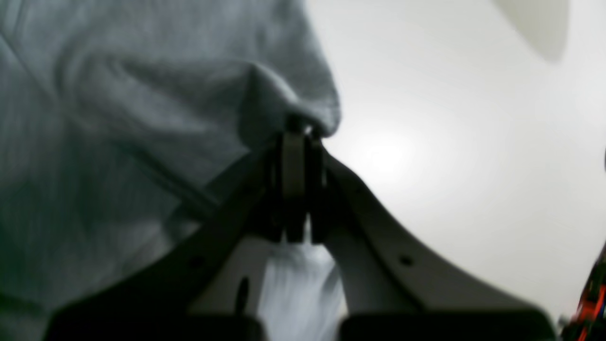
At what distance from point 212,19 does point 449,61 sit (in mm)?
219

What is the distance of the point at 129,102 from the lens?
0.418 ft

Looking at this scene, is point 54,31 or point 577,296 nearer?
point 54,31

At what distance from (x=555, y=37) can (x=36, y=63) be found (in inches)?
20.30

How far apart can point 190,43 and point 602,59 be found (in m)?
0.605

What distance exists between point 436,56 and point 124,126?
0.255m

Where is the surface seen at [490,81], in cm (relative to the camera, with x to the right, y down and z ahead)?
(20.4, -9.8, 28.1)

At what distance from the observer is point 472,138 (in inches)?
10.83

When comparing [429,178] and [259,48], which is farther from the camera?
[429,178]

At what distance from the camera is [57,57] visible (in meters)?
0.116

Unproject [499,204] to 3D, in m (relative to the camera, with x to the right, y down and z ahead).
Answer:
(0.234, 0.040, 0.307)

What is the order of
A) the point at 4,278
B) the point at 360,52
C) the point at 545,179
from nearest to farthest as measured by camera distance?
the point at 4,278
the point at 360,52
the point at 545,179

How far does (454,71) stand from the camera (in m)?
0.253

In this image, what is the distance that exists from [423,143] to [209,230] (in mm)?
225

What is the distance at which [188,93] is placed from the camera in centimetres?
13.6

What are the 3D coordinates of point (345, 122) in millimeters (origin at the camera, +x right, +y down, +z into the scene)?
(33, -37, 203)

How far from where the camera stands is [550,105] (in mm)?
340

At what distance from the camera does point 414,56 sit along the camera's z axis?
22.8 cm

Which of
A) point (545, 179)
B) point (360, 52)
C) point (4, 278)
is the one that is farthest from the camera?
point (545, 179)

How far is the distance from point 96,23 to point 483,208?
36.6 cm

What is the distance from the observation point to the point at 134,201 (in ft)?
0.431

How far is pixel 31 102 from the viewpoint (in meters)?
0.114

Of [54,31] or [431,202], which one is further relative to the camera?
[431,202]
